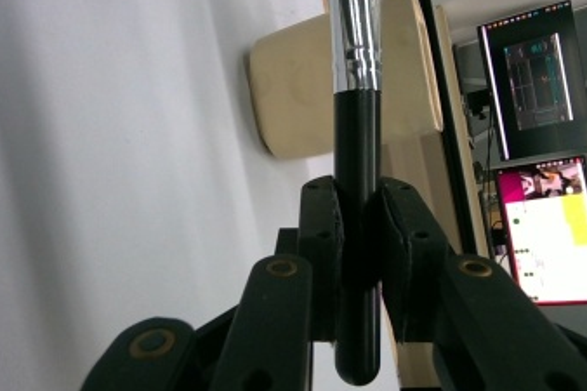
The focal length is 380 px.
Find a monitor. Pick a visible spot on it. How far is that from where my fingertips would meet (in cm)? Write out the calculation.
Where the fingertips would meet: at (352, 207), depth: about 11.2 cm
Monitor: at (560, 266), depth: about 151.6 cm
Ahead = object depth - fingertip depth = 151.6 - 11.2 = 140.4 cm
Right of the fingertips: about 95.1 cm
Down from the fingertips: about 32.2 cm
Straight-line distance = sqrt(ahead^2 + right^2 + down^2) = sqrt(140.4^2 + 95.1^2 + 32.2^2) = 172.6 cm
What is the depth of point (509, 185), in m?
1.643
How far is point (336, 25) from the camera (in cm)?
8.0
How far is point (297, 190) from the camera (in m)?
0.286
